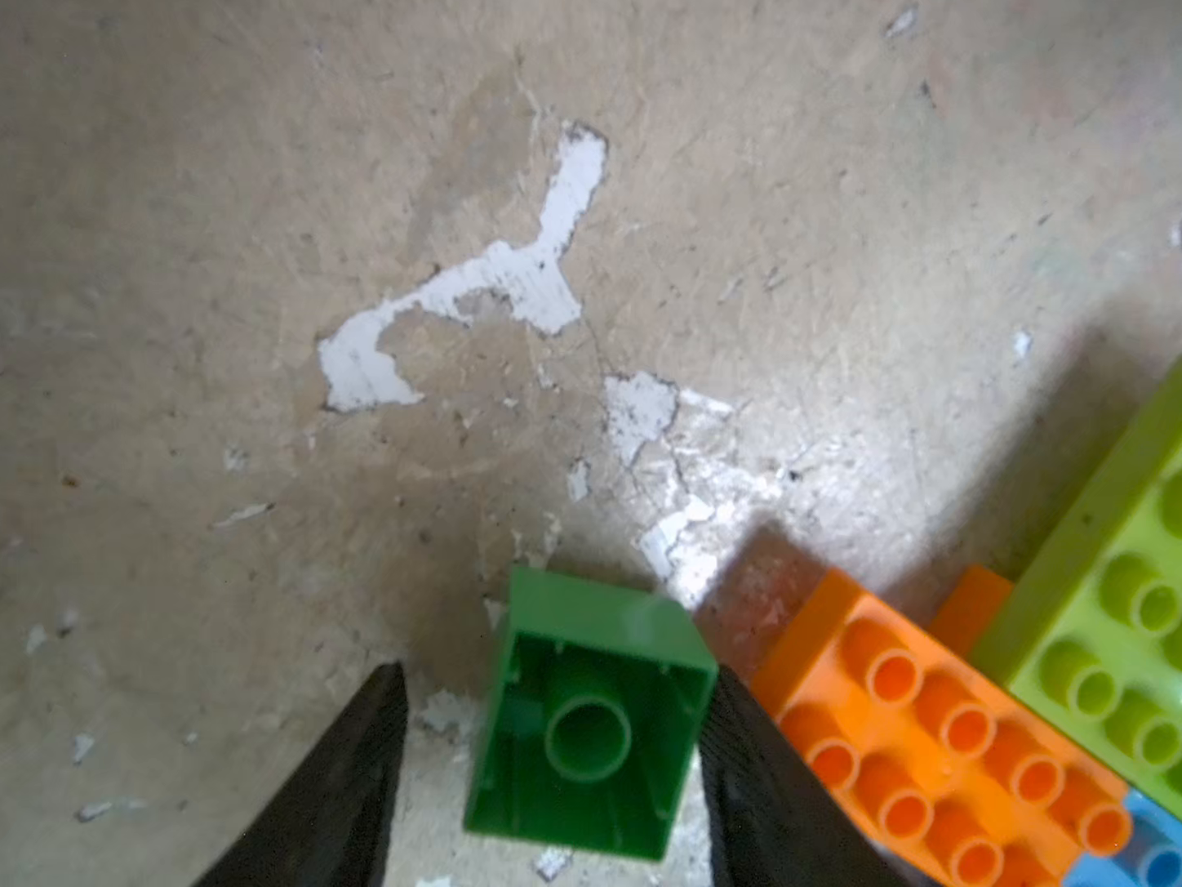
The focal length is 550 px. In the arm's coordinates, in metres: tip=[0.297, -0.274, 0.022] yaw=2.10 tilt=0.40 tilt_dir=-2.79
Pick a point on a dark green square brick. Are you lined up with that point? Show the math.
Dark green square brick: at (587, 743)
Spot straight below the gripper: (558, 699)
Gap right in the image ≈ 0.004 m
Gap up in the image ≈ 0.000 m
Image right, in the arm's axes = (cos(yaw), sin(yaw)) = (cos(2.10), sin(2.10)) = (-0.505, 0.863)
Image up, in the arm's axes = (-sin(yaw), cos(yaw)) = (-0.863, -0.505)
Move = gap right * image right + gap up * image up = 0.004 * (-0.505, 0.863) + 0.000 * (-0.863, -0.505) = (-0.002, 0.003) m
Goal = tip + move = (0.297, -0.274) + (-0.002, 0.003) = (0.295, -0.271) m
Length of the move = sqrt((-0.002)^2 + 0.003^2) = 0.004 m
Lined up (within 0.02 m)? 0.004 < 0.02, so yes
